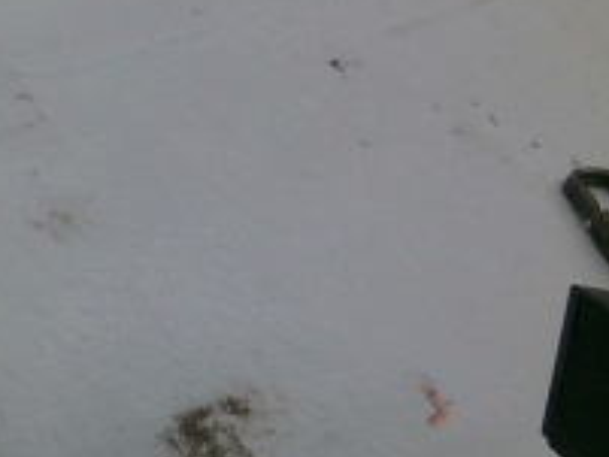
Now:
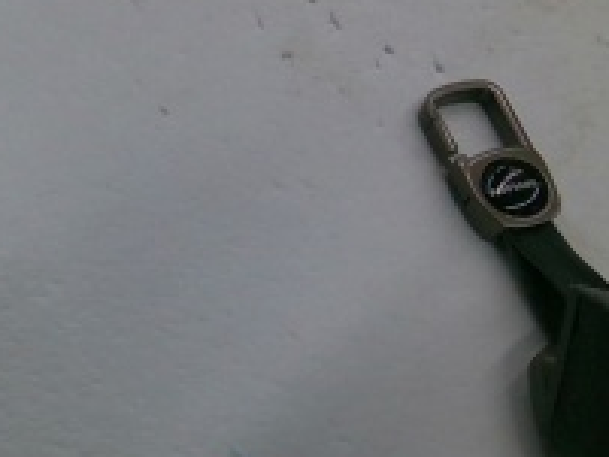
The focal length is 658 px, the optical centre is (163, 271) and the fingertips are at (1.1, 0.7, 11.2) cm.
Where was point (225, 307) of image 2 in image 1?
[414, 275]
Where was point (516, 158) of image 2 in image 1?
out of view
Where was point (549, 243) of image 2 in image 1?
out of view
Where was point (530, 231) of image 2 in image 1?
out of view
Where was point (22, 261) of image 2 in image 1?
[252, 213]
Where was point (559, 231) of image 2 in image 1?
out of view
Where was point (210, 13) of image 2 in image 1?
[399, 95]
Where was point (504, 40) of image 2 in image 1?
out of view
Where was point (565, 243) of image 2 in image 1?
out of view
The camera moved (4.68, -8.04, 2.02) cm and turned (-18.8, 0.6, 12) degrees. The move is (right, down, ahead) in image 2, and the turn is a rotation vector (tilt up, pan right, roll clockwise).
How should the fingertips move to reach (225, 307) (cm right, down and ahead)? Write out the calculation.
Match in image 1: (414, 275)
Lens distortion: small
Corrected for the turn = (414, 275) rotated by (18.8, -0.6, -12) degrees = (394, -3)
Disparity in y = -3 - 307 = -310 px
Pixels from centre = -3 - 271 = -274 px
Depth = (focal length · move down - pixels from centre · move ahead) / disparity = (658 · (-8.04) - (-274) · 2.02) / (-310) = (-5290.32 - (-553.48)) / (-310) = -4736.84 / (-310) = 15.3 cm
Right of the camera = (x - centre x) · depth / focal length = (225 - 163) · 15.3 / 658 = 1.4 cm
Down from the camera = (y - centre y) · depth / focal length = (307 - 271) · 15.3 / 658 = 0.8 cm
Offset = (right, down, depth) - fingertips = (1.4, 0.8, 15.3) - (1.1, 0.7, 11.2) = (0.3, 0.1, 4.1) cm
Would the fingertips close on that exact spot? no
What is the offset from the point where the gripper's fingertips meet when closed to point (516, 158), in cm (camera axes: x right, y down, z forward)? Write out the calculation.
Match in image 1: out of view, so can't triangulate
Depth by eye ≈ 15.7 cm
Right of the camera = (x - centre x) · depth / focal length = (516 - 163) · 15.7 / 658 = 8.4 cm
Down from the camera = (y - centre y) · depth / focal length = (158 - 271) · 15.7 / 658 = -2.7 cm
Offset = (right, down, depth) - fingertips = (8.4, -2.7, 15.7) - (1.1, 0.7, 11.2) = (7.3, -3.4, 4.5) cm
Would the fingertips close on that exact spot? no
